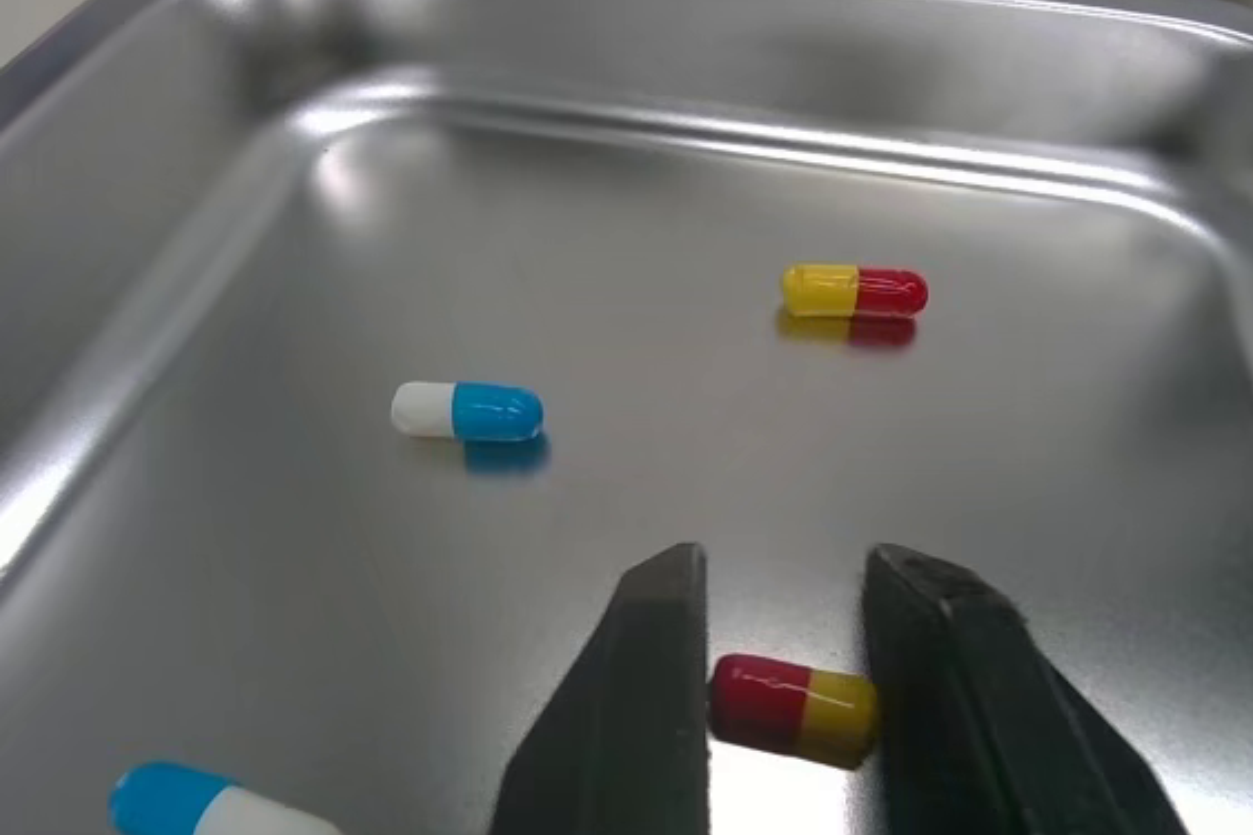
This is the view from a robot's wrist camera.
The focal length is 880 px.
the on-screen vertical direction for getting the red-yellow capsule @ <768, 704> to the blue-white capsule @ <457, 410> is up
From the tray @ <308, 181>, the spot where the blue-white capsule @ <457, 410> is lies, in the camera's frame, 1.5 inches right, 1.7 inches down and 1.5 inches back.
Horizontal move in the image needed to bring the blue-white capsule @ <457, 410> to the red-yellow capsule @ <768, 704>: right.
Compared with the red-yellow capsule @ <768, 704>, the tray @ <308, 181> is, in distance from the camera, farther.
